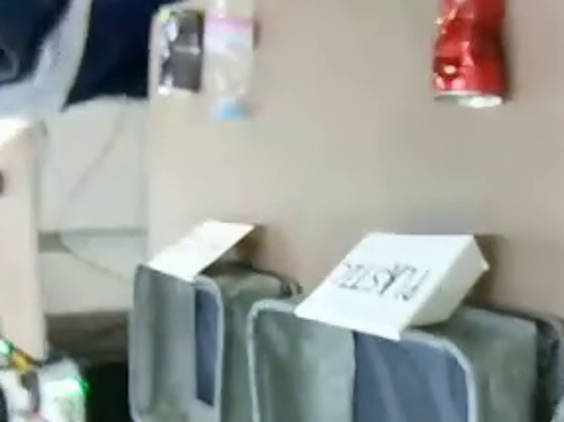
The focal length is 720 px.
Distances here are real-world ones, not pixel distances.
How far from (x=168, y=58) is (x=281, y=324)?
379 mm

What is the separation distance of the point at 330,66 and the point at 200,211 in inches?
12.79

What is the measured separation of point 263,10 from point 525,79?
38.6 cm

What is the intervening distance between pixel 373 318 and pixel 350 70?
281 millimetres

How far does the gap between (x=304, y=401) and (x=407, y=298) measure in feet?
0.720

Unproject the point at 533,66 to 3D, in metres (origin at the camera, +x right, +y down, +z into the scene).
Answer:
(0.170, -0.102, 0.467)

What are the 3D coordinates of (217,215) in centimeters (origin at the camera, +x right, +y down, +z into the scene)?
(-7.9, 0.5, 88.3)

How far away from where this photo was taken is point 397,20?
0.598 metres

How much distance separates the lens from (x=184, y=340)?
85.2 cm

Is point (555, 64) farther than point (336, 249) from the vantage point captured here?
No

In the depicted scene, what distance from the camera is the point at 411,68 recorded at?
583 millimetres

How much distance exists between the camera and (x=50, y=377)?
158.9cm

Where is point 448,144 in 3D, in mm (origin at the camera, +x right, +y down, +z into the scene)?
(128, -53, 545)

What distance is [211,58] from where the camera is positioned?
781 mm

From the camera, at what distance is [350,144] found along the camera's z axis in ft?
2.149

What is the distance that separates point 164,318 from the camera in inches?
33.33

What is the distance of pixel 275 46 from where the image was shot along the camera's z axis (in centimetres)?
76.5

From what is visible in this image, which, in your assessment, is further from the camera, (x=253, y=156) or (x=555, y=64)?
(x=253, y=156)

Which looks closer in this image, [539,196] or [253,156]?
[539,196]

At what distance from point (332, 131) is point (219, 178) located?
0.807ft

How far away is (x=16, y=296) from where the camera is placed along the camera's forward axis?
5.698 ft
